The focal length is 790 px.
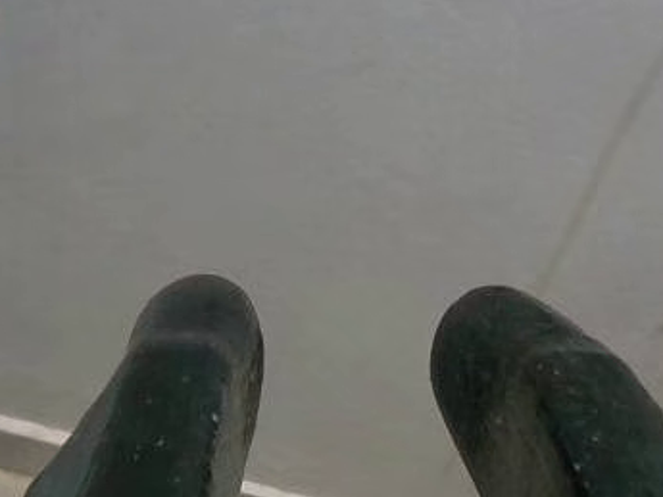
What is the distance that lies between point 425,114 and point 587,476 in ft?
1.970

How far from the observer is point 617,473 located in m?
0.064

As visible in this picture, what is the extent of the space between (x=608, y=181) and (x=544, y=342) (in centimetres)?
63.1

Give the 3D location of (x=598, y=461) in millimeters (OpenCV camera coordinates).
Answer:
(22, 18, 65)

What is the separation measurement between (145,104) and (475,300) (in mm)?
611

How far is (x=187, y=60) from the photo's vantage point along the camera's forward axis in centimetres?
63.8

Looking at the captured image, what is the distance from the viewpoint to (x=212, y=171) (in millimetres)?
705

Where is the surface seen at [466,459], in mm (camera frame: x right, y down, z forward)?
(17, 26, 97)

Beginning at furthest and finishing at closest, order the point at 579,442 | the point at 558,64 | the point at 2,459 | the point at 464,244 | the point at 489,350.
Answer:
the point at 2,459 > the point at 464,244 > the point at 558,64 > the point at 489,350 > the point at 579,442

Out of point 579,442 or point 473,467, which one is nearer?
point 579,442

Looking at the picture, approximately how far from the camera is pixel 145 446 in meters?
0.062

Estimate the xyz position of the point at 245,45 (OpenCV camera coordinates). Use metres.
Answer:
(-0.069, -0.163, 0.624)

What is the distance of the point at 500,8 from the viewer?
586 mm

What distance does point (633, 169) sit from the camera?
0.663 m

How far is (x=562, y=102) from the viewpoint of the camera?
63.0cm

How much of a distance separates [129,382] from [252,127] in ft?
2.019

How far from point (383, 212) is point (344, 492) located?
0.429m

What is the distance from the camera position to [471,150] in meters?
0.665

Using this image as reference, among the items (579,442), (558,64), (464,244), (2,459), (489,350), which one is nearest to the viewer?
(579,442)

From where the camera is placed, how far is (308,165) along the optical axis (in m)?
0.690

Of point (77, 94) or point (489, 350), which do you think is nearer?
point (489, 350)

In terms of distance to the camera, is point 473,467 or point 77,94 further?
point 77,94

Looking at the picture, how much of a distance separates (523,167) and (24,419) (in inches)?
26.65
